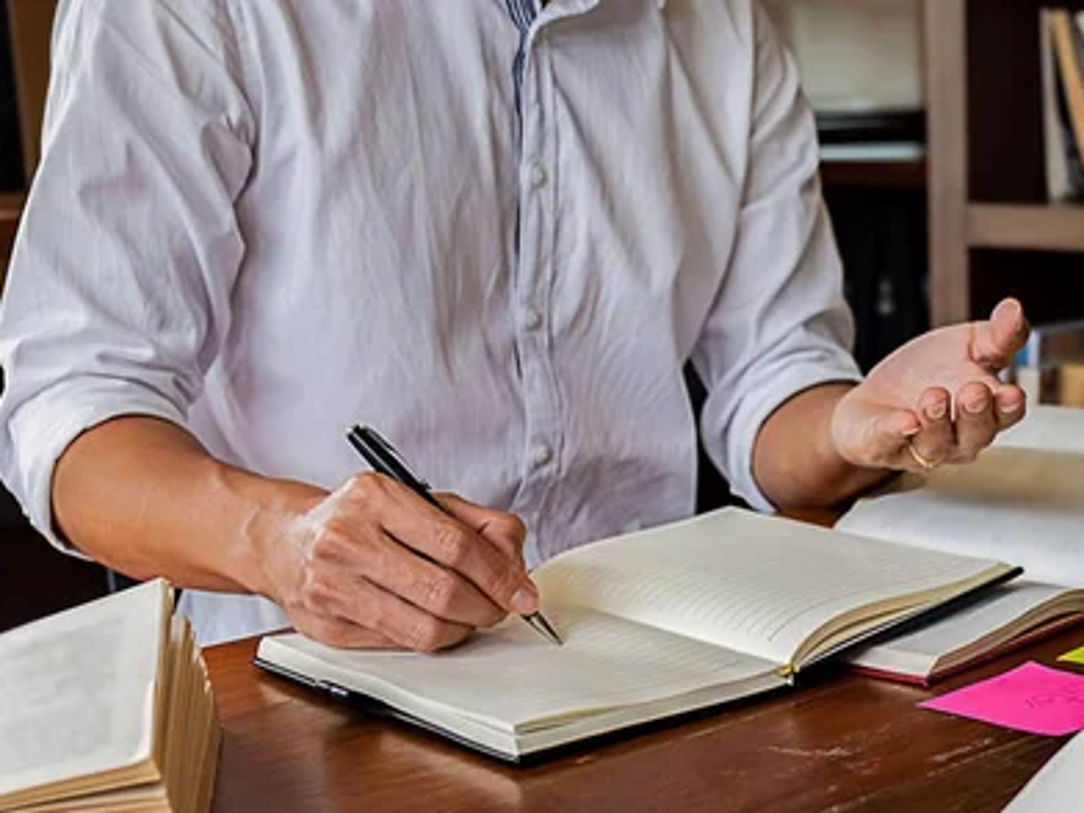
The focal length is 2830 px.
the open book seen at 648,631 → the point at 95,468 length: 0.29 m
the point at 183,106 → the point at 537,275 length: 0.24 m
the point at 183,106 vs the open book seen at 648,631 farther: the point at 183,106
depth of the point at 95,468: 1.30 m
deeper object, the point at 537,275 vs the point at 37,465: the point at 537,275
